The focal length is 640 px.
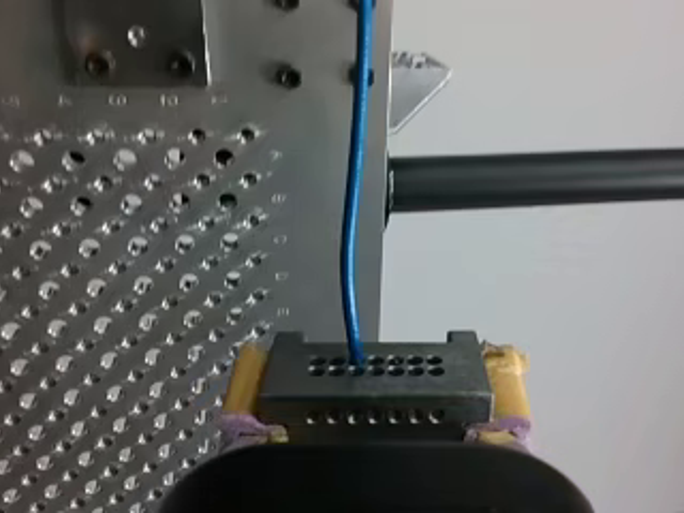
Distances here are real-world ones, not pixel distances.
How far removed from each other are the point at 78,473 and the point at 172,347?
0.089 m

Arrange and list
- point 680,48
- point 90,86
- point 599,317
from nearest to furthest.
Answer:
point 90,86, point 680,48, point 599,317

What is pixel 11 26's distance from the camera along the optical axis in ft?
0.815

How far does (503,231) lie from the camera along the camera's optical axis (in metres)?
0.354

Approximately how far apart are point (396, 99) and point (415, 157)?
0.032m

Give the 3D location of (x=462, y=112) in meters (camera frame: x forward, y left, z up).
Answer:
(0.314, -0.059, 0.070)

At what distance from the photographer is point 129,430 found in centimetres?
32.9

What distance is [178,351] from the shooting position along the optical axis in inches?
12.39

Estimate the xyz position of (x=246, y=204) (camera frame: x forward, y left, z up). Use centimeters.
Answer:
(29.0, 4.2, 2.3)

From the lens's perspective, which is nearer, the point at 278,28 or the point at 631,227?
the point at 278,28

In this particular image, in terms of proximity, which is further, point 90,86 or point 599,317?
point 599,317

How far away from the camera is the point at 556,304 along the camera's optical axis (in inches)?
15.02

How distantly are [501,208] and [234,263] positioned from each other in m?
0.142

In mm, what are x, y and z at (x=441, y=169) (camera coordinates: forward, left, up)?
(316, -49, 43)

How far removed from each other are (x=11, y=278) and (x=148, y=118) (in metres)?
0.095

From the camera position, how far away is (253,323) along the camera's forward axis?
0.315 metres

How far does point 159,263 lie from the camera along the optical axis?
0.975ft

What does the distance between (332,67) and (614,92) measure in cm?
14.9

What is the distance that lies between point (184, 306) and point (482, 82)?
17.7 centimetres

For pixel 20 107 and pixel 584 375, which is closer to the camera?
pixel 20 107

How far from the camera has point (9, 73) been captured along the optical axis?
255mm

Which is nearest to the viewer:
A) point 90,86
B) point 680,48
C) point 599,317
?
point 90,86

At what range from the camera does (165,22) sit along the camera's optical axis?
25.3 cm
